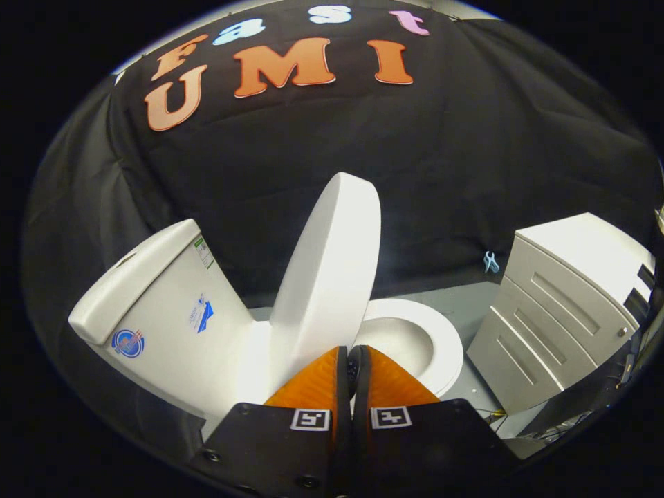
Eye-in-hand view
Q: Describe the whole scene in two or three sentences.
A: A wide fisheye view shows a white toilet with its lid partly raised, standing in front of a black cloth backdrop with colourful letters on it. A white drawer cabinet stands to the right. A gripper with orange fingers and printed square markers reaches in from the bottom edge.
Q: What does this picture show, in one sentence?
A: It shows a gripper's view of a white toilet and a drawer cabinet in front of a black curtain decorated with letters.
Q: Determine whether the small pale blue clip seen at (490,262) is positioned at a distance of less than 300 centimetres from the camera.
A: Yes
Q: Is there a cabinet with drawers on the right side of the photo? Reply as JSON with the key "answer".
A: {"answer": "yes"}
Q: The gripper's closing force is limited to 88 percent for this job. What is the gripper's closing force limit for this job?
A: 88 percent
